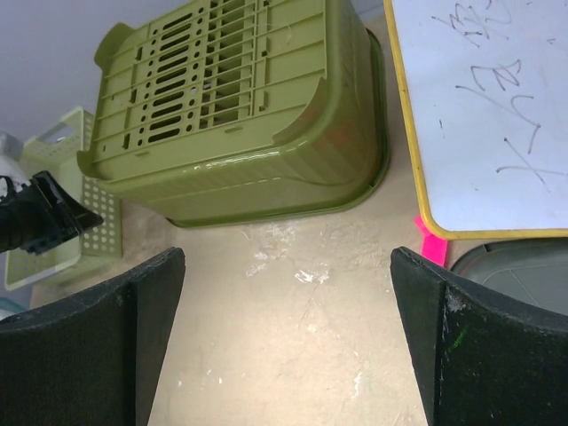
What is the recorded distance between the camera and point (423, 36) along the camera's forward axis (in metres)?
0.300

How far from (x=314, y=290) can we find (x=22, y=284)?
509mm

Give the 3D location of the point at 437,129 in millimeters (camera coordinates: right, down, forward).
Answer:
(117, -70, 274)

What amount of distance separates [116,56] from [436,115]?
1.427 feet

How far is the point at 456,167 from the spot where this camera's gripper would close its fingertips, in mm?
183

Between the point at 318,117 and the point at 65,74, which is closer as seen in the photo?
the point at 318,117

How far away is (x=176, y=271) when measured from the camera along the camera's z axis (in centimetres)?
14.0

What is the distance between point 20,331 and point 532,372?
3.66 inches

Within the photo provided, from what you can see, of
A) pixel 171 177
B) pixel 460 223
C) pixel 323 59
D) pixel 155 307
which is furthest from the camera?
pixel 171 177

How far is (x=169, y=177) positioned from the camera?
1.248 ft

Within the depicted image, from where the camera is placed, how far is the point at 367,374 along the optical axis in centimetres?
37.9

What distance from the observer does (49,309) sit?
0.274 ft

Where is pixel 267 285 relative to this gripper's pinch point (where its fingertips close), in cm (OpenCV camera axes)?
(-2.8, 7.3, 31.1)

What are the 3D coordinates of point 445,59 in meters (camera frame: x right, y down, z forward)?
(0.133, -0.136, 0.295)

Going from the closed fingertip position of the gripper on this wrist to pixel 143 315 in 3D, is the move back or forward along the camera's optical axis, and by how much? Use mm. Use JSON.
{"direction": "back", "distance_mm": 41}

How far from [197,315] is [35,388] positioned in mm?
459

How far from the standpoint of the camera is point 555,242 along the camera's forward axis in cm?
28.9

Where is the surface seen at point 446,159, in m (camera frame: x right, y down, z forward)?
(0.121, -0.045, 0.268)

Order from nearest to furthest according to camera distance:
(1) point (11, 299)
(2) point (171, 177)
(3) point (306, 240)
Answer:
(2) point (171, 177) < (3) point (306, 240) < (1) point (11, 299)

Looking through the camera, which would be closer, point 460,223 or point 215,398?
point 460,223

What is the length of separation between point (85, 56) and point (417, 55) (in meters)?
0.517

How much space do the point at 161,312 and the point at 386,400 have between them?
32.4 cm

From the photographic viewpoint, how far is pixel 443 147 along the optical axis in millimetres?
270

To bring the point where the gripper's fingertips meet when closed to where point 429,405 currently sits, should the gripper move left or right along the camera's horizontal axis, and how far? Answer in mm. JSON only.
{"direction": "right", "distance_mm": 45}

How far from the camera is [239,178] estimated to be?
369 millimetres

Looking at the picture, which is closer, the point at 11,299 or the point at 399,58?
the point at 399,58

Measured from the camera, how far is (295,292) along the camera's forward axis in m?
0.440
